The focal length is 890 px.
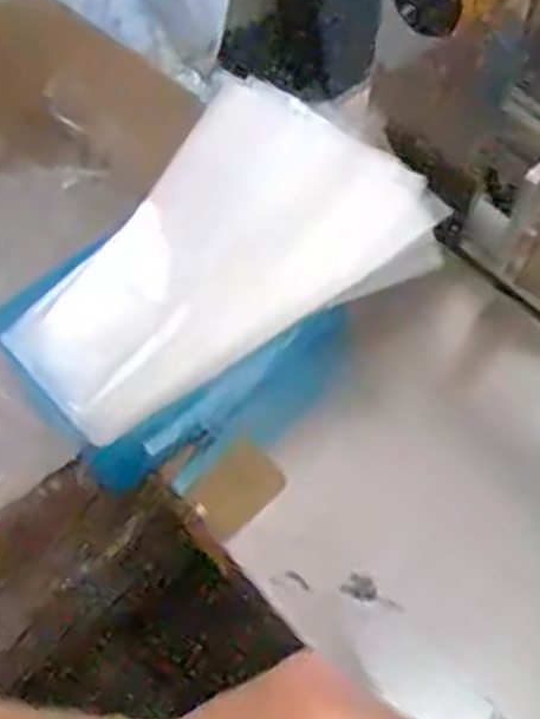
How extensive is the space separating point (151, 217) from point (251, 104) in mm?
92

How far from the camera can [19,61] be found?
0.87m

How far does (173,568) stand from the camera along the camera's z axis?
20.45 inches

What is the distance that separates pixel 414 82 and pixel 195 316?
0.28m

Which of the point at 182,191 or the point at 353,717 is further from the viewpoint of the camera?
the point at 182,191

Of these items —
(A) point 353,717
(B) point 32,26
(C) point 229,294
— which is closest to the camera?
(A) point 353,717

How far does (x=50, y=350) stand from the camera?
20.91 inches

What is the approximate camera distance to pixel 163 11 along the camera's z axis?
1.34 metres

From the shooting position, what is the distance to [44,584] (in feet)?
1.68

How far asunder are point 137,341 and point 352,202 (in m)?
0.15

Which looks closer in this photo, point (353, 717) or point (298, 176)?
point (353, 717)

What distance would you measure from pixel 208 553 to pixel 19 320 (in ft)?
0.58

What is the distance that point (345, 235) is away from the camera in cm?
50.4

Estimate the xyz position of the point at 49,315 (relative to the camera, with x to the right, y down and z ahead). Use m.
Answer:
(-0.134, -0.027, 0.536)

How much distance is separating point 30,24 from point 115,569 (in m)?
0.59

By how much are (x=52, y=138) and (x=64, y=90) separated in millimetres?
54

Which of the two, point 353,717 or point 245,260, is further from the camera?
point 245,260

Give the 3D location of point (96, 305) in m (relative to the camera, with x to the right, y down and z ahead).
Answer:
(-0.105, -0.033, 0.533)

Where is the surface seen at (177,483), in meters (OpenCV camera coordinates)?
(-0.057, 0.075, 0.554)

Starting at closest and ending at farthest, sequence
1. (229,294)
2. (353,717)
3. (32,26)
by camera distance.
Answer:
(353,717) → (229,294) → (32,26)

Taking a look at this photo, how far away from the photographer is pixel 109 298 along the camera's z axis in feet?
1.74

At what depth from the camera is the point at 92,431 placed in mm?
500

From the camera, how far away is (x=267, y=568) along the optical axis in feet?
1.69
